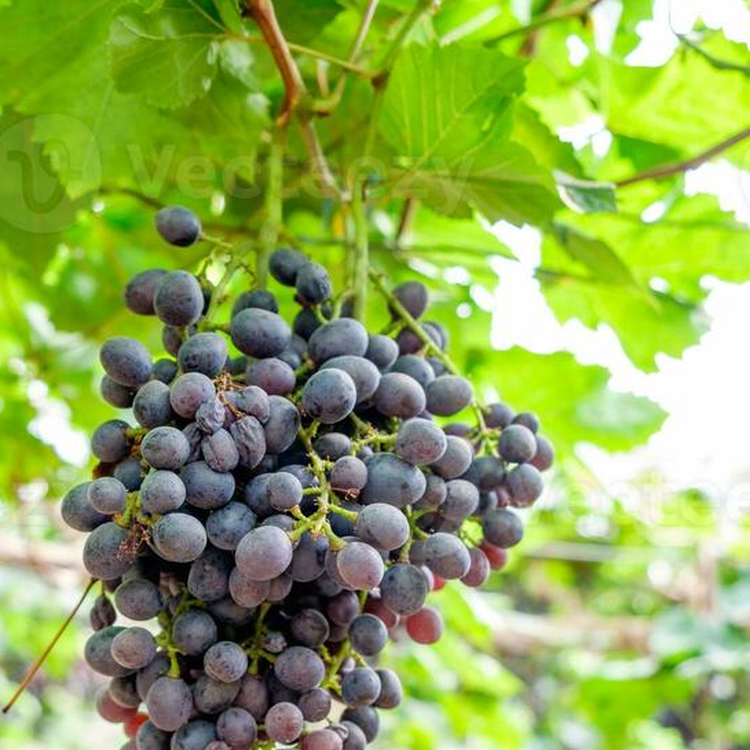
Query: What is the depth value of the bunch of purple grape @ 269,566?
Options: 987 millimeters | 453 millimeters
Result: 453 millimeters
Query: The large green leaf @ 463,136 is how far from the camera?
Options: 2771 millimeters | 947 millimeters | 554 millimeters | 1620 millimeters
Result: 554 millimeters
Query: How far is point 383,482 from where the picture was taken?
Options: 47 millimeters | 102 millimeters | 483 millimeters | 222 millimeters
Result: 483 millimeters
